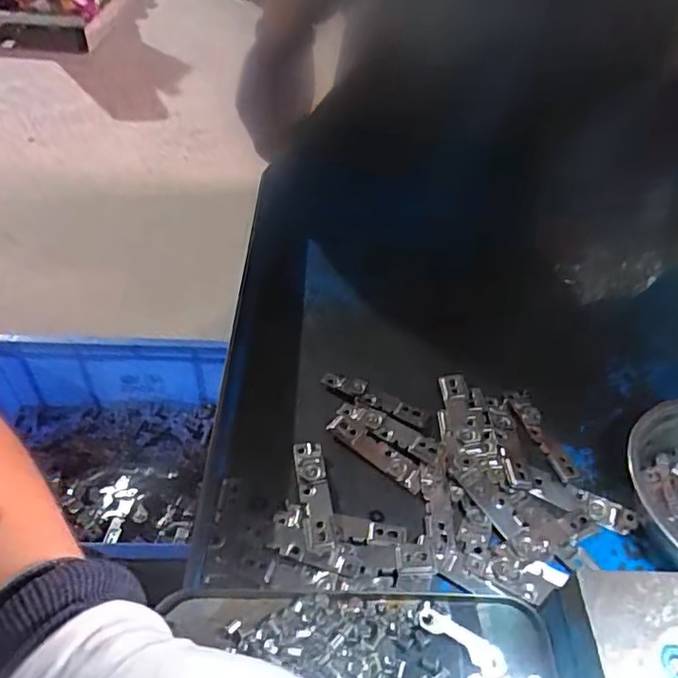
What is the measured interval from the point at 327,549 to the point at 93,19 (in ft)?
7.418

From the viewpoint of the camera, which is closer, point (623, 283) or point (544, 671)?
point (544, 671)

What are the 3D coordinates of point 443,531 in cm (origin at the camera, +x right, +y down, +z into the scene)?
(6.9, 12.7, 38.1)

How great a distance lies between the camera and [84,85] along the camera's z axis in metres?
2.017

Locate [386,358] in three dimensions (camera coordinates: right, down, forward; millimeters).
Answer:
(40, 17, 497)

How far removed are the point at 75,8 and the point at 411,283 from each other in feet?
6.594

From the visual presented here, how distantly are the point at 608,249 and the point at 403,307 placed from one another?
0.785 feet

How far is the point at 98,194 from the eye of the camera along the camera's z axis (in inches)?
69.00

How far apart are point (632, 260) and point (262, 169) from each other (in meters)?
0.381

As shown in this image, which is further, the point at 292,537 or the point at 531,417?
the point at 531,417

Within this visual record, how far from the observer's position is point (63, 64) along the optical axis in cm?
206.4

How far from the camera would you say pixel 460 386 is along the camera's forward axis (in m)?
0.460

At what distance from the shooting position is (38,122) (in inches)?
70.14

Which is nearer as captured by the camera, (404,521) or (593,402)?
(404,521)

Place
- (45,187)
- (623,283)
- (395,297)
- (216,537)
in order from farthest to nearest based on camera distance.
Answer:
(45,187)
(395,297)
(623,283)
(216,537)

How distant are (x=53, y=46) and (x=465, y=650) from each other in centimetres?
240.3

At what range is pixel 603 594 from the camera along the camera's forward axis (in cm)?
26.4

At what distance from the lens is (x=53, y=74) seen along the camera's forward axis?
192.0 cm

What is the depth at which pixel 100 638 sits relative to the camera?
0.193 metres

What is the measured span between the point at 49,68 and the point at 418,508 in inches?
83.94

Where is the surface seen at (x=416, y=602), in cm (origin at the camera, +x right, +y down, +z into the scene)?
(4.0, 13.5, 29.7)

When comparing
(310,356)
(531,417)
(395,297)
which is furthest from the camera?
(395,297)

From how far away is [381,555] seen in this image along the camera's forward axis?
1.193 feet
